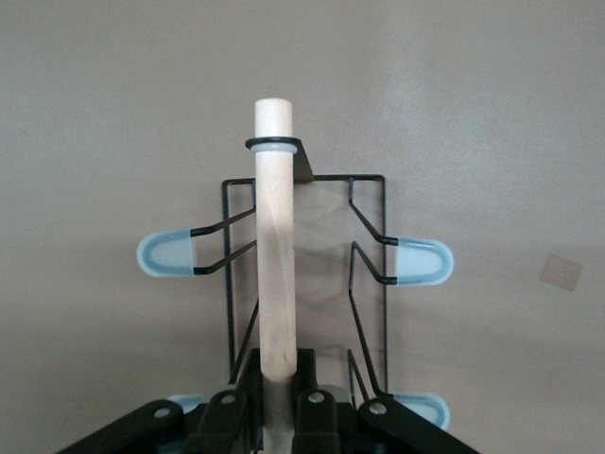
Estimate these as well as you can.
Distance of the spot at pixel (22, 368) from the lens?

~33.2 cm.

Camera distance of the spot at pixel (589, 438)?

~30.4 cm.

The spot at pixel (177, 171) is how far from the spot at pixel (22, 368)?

~23.2 cm.

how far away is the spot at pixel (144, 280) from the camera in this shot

~31.8 cm.

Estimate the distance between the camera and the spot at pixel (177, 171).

~30.9 cm.

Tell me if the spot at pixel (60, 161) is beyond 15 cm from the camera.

Yep.

